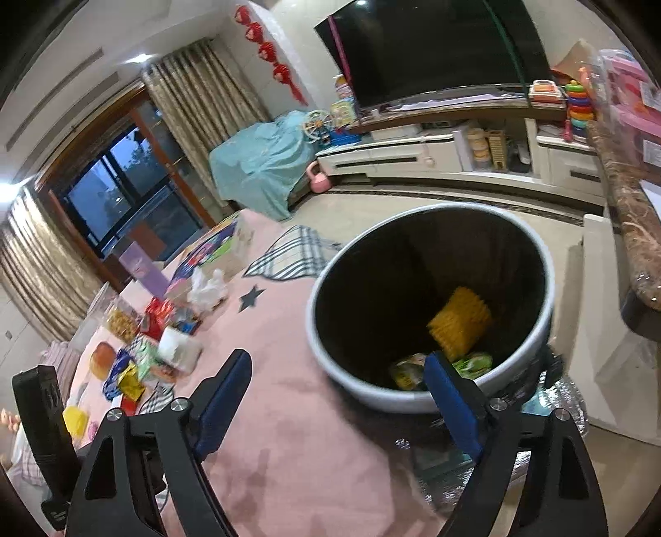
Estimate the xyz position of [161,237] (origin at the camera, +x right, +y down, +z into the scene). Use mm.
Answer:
(-2691, -712, 3222)

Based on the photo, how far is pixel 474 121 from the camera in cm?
90.1

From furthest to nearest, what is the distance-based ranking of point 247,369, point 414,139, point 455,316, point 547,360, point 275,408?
point 414,139
point 455,316
point 275,408
point 547,360
point 247,369

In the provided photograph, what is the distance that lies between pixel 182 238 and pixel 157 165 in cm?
125.9

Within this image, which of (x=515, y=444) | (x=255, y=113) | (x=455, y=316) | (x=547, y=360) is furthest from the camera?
(x=255, y=113)

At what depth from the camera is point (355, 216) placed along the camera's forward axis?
4.759 ft

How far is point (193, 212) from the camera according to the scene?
3492 mm

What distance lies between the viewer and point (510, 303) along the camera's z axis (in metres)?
0.206

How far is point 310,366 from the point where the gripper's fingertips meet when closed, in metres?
0.082

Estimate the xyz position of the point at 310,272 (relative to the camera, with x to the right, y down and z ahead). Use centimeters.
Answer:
(-3.1, -1.4, 31.2)

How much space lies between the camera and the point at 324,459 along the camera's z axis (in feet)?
0.469

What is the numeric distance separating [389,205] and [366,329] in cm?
122.0

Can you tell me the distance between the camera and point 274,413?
0.615ft

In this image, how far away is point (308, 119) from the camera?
1634 millimetres

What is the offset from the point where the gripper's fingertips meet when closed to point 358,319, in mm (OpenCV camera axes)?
(23, 1, 134)

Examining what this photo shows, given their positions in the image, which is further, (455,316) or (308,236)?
(308,236)

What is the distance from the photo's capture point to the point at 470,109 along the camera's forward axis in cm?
78.8

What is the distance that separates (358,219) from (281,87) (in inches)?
65.40

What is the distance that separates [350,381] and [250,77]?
10.050 ft

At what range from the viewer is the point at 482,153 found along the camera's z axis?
3.034 ft

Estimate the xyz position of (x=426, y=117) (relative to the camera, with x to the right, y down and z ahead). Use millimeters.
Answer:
(442, -809, 986)

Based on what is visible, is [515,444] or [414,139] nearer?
[515,444]

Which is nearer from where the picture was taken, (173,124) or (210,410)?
(210,410)

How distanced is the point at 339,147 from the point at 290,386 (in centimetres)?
175.7

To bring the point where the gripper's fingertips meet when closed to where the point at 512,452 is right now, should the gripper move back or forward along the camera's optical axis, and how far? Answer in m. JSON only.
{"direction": "back", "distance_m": 0.084}

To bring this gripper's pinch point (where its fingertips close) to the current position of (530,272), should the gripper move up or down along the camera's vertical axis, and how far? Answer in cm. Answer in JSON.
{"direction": "up", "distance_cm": 4.6}

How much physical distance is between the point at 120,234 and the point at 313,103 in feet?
11.113
